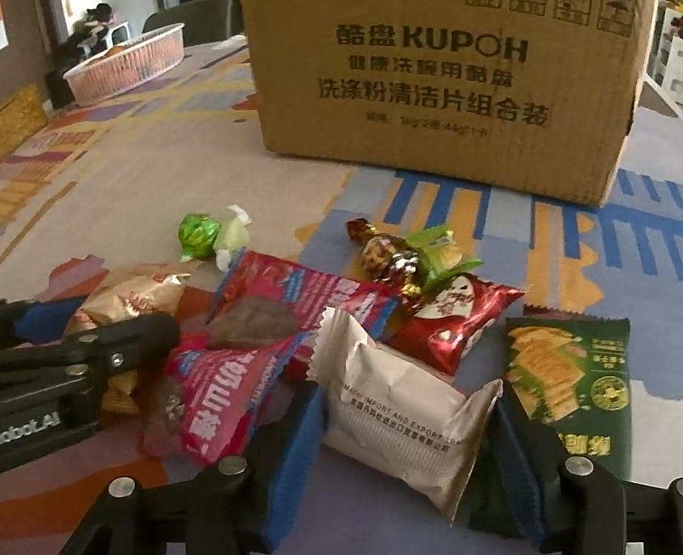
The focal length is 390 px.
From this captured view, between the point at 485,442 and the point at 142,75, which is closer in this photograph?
the point at 485,442

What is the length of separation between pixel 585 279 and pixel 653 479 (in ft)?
0.339

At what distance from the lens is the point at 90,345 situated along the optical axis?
11.3 centimetres

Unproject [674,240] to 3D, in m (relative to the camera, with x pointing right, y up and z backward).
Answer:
(0.199, 0.024, -0.175)

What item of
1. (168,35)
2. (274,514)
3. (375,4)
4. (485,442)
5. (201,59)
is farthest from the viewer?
(201,59)

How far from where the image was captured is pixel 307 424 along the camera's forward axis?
9.4 cm

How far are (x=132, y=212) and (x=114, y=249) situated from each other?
3.9cm

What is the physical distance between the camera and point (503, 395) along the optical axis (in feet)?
0.318

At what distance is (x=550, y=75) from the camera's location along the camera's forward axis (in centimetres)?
15.5

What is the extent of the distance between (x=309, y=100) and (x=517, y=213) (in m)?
0.143

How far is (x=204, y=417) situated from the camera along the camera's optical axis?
110 mm

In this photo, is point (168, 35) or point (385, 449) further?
point (168, 35)

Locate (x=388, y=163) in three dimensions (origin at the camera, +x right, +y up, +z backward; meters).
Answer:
(0.028, 0.072, -0.241)

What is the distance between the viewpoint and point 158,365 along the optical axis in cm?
14.2

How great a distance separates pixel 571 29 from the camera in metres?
0.133

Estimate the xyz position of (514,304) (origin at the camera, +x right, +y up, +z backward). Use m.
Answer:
(0.076, -0.012, -0.162)

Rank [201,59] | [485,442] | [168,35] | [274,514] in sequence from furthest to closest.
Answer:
[201,59]
[168,35]
[485,442]
[274,514]

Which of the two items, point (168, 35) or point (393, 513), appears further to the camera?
point (168, 35)

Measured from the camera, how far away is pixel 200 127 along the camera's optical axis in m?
0.351

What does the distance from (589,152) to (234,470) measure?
0.213m

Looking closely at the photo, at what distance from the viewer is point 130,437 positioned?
14.0 cm

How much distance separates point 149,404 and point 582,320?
0.169 m

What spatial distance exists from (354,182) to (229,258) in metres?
0.096
